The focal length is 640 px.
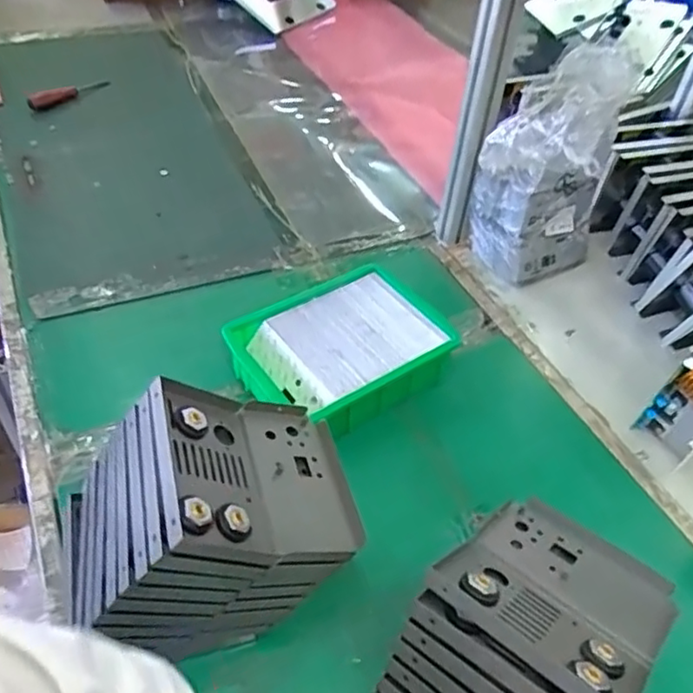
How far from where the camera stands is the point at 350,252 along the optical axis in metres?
1.016

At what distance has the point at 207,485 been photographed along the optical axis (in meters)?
0.493

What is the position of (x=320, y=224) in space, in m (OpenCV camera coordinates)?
(-0.042, -0.199, 1.039)

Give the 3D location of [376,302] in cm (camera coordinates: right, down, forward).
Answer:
(3.8, -5.6, 81.6)

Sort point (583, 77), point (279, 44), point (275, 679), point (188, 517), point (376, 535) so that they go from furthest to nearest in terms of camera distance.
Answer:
point (279, 44) > point (583, 77) > point (376, 535) > point (275, 679) > point (188, 517)

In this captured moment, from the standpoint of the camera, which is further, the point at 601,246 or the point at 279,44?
the point at 279,44

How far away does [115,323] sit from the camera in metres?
0.877

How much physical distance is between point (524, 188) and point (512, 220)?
1.86 inches

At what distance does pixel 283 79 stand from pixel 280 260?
101.9cm

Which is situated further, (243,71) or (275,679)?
(243,71)

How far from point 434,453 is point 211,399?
33.1 centimetres

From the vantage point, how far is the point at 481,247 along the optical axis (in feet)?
3.285

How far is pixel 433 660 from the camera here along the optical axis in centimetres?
46.8

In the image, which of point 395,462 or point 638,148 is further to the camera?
point 638,148

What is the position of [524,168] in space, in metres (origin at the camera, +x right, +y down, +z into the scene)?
(0.247, -0.246, 0.881)

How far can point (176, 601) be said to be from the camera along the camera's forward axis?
0.480 meters

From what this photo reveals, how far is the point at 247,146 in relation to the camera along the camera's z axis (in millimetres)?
1266

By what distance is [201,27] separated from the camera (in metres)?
1.703

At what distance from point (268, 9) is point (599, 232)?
45.89 inches

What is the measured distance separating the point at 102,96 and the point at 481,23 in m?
0.834

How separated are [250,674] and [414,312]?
1.481 feet

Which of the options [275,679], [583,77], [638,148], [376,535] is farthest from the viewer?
[638,148]

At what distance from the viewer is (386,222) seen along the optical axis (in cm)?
103.2
